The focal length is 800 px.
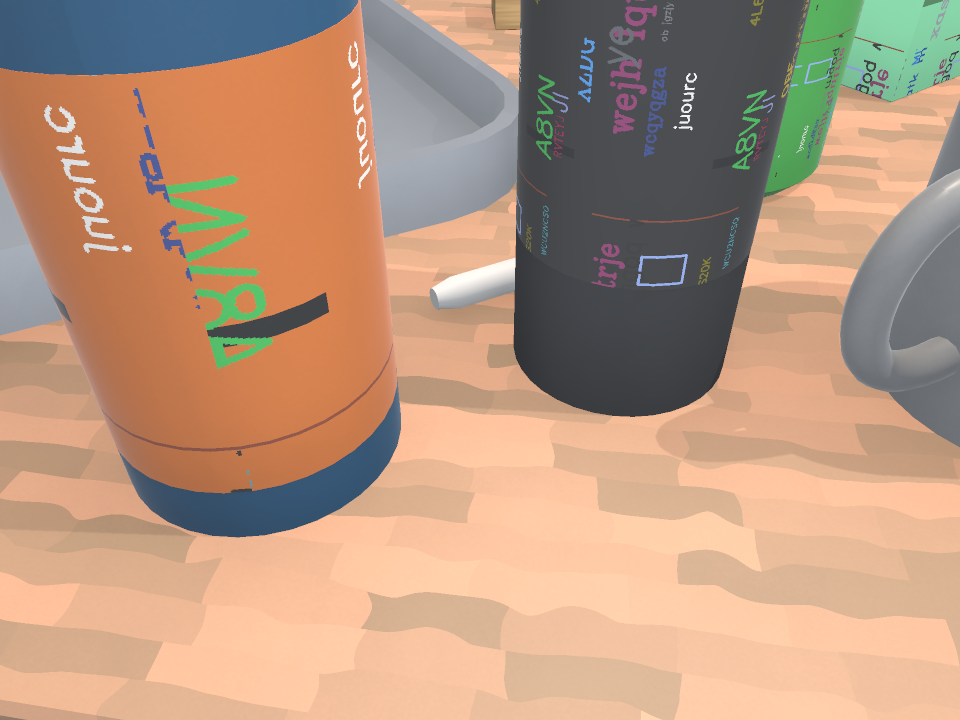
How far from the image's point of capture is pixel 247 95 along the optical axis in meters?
0.123

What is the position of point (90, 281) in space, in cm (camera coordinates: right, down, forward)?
(-6.8, -1.4, 13.9)

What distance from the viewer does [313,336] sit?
15.5cm

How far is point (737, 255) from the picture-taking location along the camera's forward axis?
18.9 centimetres

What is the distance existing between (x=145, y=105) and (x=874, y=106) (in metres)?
0.346

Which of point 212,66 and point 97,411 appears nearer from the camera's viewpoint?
point 212,66

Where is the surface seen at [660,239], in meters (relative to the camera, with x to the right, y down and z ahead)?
(0.039, -0.026, 0.176)

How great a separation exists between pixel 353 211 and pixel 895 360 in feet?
0.410

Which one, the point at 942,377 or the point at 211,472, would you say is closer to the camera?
the point at 211,472

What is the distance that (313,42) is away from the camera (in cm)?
12.7

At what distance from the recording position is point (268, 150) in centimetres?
13.0

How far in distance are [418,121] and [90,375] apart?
8.72 inches

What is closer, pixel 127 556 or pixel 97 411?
pixel 127 556

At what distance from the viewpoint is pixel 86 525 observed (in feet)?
0.603

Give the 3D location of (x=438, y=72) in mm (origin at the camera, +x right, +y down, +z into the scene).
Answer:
(-19, -132, 368)

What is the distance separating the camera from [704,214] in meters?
0.173

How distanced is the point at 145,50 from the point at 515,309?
126mm

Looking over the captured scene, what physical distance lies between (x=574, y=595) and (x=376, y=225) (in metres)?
0.087

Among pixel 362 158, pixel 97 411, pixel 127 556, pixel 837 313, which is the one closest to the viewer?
pixel 362 158

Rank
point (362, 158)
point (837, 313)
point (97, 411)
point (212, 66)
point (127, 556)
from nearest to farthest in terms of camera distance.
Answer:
point (212, 66) → point (362, 158) → point (127, 556) → point (97, 411) → point (837, 313)

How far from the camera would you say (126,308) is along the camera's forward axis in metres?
0.141

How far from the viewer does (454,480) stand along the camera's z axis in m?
0.193

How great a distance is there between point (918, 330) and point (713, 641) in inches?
3.89
